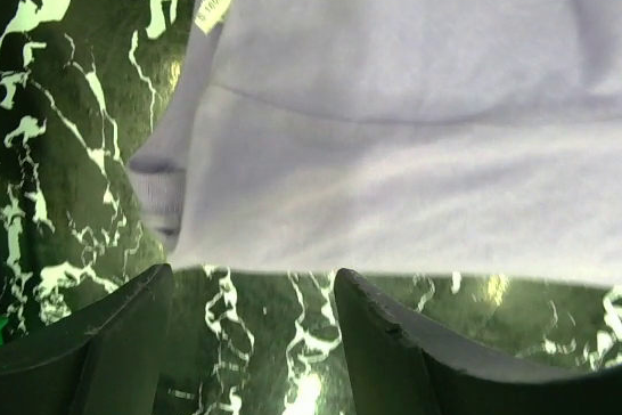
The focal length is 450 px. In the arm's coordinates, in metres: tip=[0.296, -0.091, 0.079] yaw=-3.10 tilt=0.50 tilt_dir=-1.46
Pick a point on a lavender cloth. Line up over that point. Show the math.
Lavender cloth: pixel (410, 108)
Where the gripper would land: (258, 225)
Gap right in the picture ≈ 0.062 m
Gap up in the picture ≈ 0.051 m
Picture right, in the arm's axes = (cos(yaw), sin(yaw)) = (cos(-3.10), sin(-3.10)) = (-0.999, -0.042)
Picture up, in the arm's axes = (-sin(yaw), cos(yaw)) = (0.042, -0.999)
Move = gap right × picture right + gap up × picture up = 0.062 × (-0.999, -0.042) + 0.051 × (0.042, -0.999) = (-0.060, -0.054) m
Goal = tip + move = (0.296, -0.091) + (-0.060, -0.054) = (0.236, -0.145) m
Distance to move = √((-0.060)² + (-0.054)²) = 0.081 m
Lined up already (within 0.02 m)? 0.081 ≥ 0.02, so no
